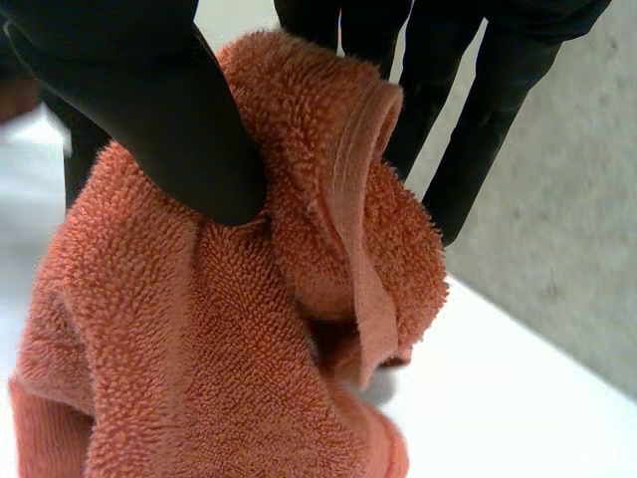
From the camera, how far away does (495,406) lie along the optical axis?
387 mm

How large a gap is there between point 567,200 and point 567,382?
0.895 feet

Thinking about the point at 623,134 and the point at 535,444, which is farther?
the point at 623,134

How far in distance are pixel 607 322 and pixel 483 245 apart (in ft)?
0.691

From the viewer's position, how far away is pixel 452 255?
0.718 m

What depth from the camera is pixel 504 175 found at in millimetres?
660

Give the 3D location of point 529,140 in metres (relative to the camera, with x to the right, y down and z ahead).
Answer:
(0.349, -0.155, 0.635)

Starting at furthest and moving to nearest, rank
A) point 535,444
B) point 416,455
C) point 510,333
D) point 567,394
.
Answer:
point 510,333 → point 567,394 → point 535,444 → point 416,455

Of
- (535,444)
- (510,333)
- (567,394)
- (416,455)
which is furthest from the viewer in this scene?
(510,333)

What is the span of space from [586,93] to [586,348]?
15.36 inches

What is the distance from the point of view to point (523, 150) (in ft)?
2.103

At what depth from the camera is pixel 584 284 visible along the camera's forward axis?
60.0 cm

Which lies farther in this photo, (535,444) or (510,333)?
(510,333)

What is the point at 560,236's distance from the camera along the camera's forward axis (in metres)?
0.616

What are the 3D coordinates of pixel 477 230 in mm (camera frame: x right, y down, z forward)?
(286, -9, 690)

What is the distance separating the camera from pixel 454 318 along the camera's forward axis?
1.776 ft

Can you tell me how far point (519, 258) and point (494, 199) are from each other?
10.7 cm

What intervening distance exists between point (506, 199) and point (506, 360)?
11.32 inches

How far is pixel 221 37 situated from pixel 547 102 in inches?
27.02

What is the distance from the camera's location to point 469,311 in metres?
0.594

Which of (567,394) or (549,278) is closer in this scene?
(567,394)

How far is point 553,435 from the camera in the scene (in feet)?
1.269

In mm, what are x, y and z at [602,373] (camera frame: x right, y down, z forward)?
(439, 211, 592)
